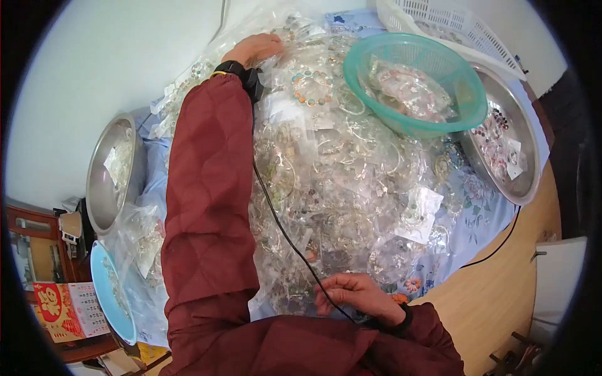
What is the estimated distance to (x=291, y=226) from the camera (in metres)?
0.29

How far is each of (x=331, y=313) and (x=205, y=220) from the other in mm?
263

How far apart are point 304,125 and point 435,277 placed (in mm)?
374

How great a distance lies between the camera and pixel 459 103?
230mm

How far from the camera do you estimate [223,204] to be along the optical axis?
17.3cm

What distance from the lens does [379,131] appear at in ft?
0.85

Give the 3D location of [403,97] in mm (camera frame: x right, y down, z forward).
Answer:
(162, -141, 246)

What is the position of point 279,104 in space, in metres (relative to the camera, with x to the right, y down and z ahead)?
(-0.031, -0.125, 0.275)

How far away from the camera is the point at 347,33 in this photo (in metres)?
0.39

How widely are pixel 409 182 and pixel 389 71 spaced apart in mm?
208

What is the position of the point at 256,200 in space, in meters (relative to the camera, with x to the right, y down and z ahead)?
(-0.065, 0.020, 0.284)

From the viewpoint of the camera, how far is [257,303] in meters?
0.32

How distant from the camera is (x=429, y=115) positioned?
23.0cm

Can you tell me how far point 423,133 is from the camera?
227 mm

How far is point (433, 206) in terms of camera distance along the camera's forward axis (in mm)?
286

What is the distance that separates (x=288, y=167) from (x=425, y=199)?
0.788 ft
